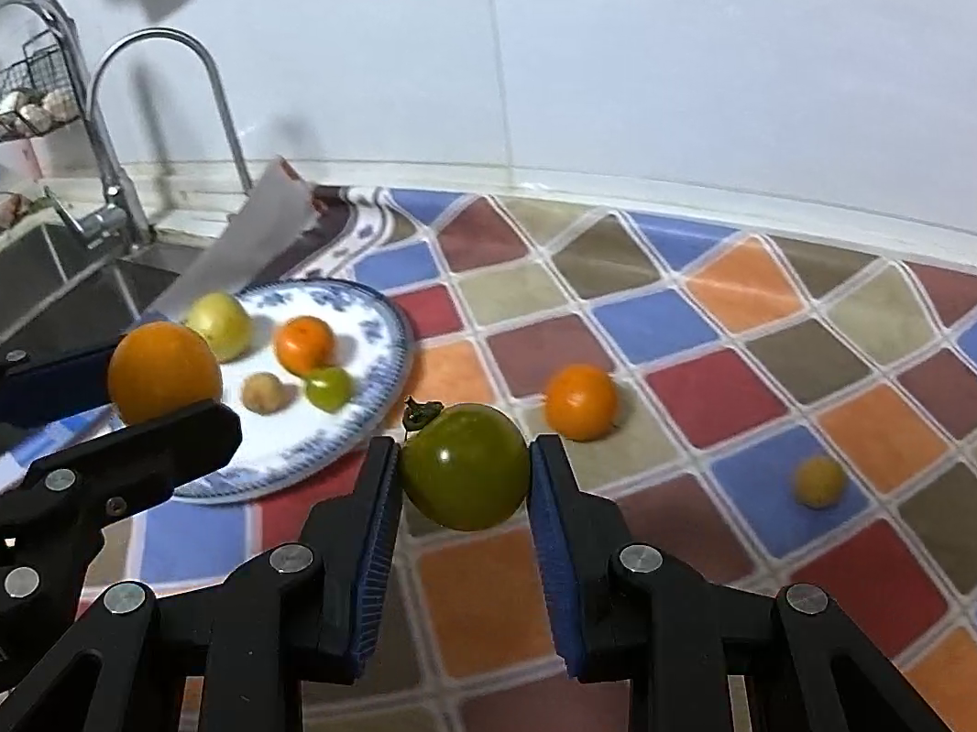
Q: To make the small yellow fruit @ (x=218, y=316) as far from the camera as the green fruit @ (x=463, y=456), which way would the small yellow fruit @ (x=218, y=316) need to move, away from the camera or toward the camera?
A: toward the camera
Q: If a robot misplaced the green fruit @ (x=463, y=456) onto the small yellow fruit @ (x=218, y=316)'s location, which direction in the image fixes it, left or right?
A: right
Q: Does moving the green fruit @ (x=463, y=456) rightward, as the camera sees it, eat into the gap between it and the small yellow fruit @ (x=218, y=316)?
A: no
Q: If fog creeps into the image from the top edge, which of the small yellow fruit @ (x=218, y=316) or the green fruit @ (x=463, y=456) is swallowed first?
A: the small yellow fruit
Q: Suppose the lens faces north horizontally: is the blue-and-white plate @ (x=290, y=444) more to the east or west of the image centre?
A: west
